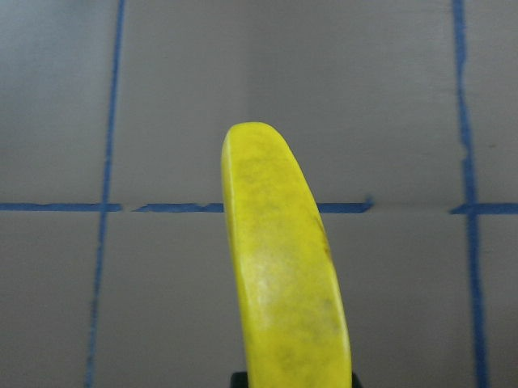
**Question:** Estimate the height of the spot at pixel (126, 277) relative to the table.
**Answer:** 0.0 centimeters

